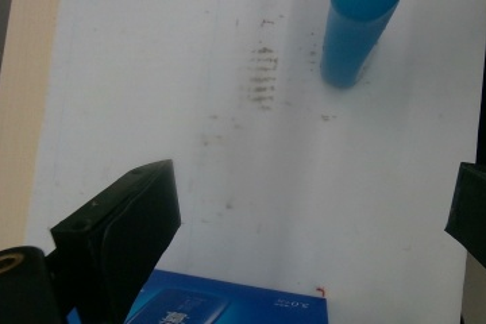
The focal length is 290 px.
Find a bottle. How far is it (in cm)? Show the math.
Position in the image: (351, 41)
Opposite edges: (327, 22), (372, 46)
Apparent size = √((372 − 327)² + (46 − 22)²) = 51 px
Real size ≈ 4.1 cm
Depth = focal length × real size / apparent size = 290 × 4.1 / 51 = 23.3 cm
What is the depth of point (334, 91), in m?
0.324
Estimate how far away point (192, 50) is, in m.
0.340
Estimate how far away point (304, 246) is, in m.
0.317
